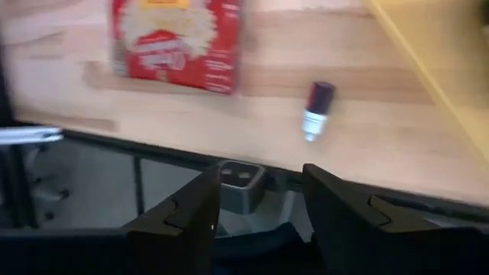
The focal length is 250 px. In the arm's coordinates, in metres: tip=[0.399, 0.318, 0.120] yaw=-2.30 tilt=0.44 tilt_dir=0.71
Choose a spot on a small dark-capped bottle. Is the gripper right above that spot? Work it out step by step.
Small dark-capped bottle: at (317, 108)
Spot straight below the gripper: (313, 124)
Offset right in the picture ≈ 0.002 m
Offset up in the picture ≈ 0.014 m
Picture right, in the arm's axes = (cos(yaw), sin(yaw)) = (cos(-2.30), sin(-2.30)) = (-0.666, -0.746)
Picture up, in the arm's axes = (-sin(yaw), cos(yaw)) = (0.746, -0.666)
Move = offset right × picture right + offset up × picture up = 0.002 × (-0.666, -0.746) + 0.014 × (0.746, -0.666) = (0.009, -0.011) m
Goal = tip + move = (0.399, 0.318) + (0.009, -0.011) = (0.408, 0.307) m
Length of the move = √(0.009² + (-0.011)²) = 0.014 m
Lined up (within 0.02 m)? 0.014 < 0.02, so yes
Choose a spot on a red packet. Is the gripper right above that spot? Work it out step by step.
Red packet: at (177, 38)
Spot straight below the gripper: (313, 124)
Offset right in the picture ≈ -0.130 m
Offset up in the picture ≈ 0.070 m
Picture right, in the arm's axes = (cos(yaw), sin(yaw)) = (cos(-2.30), sin(-2.30)) = (-0.666, -0.746)
Picture up, in the arm's axes = (-sin(yaw), cos(yaw)) = (0.746, -0.666)
Move = offset right × picture right + offset up × picture up = -0.130 × (-0.666, -0.746) + 0.070 × (0.746, -0.666) = (0.139, 0.050) m
Goal = tip + move = (0.399, 0.318) + (0.139, 0.050) = (0.538, 0.368) m
Length of the move = √(0.139² + 0.050²) = 0.148 m
Lined up (within 0.02 m)? 0.148 ≥ 0.02, so no
